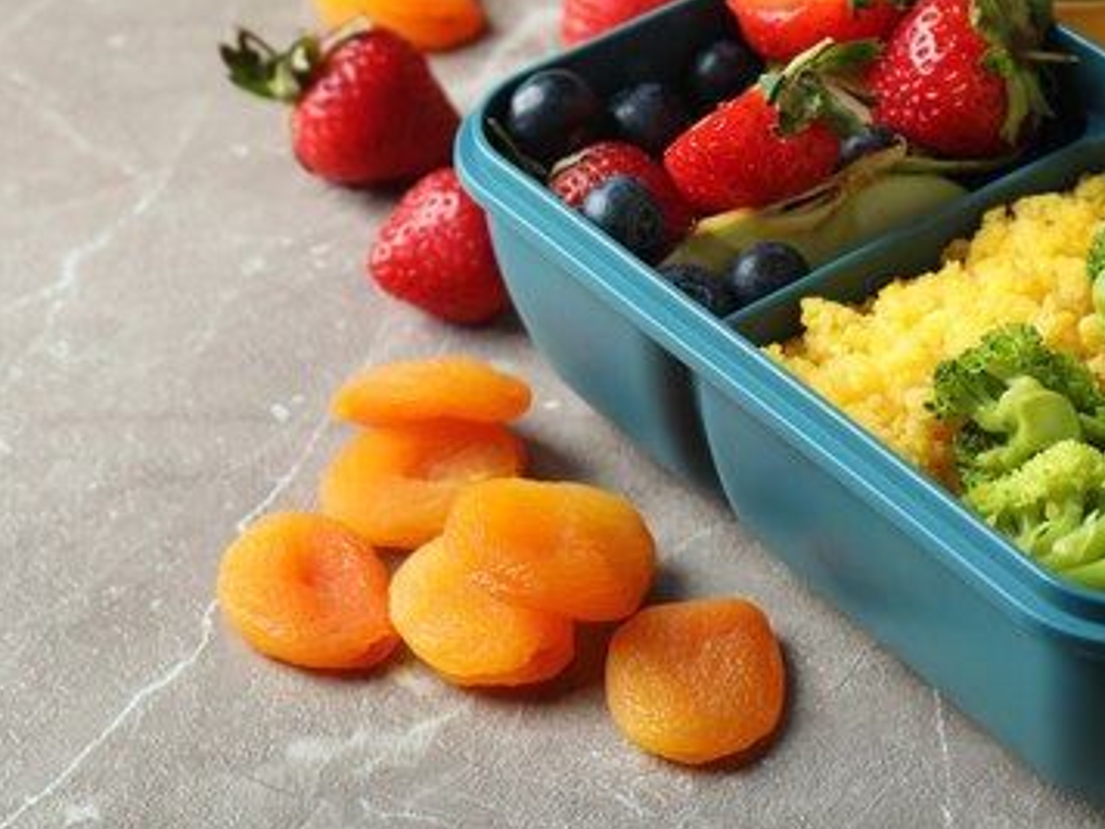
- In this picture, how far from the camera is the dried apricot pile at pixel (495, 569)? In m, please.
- 0.658 m
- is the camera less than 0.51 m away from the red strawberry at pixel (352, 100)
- No
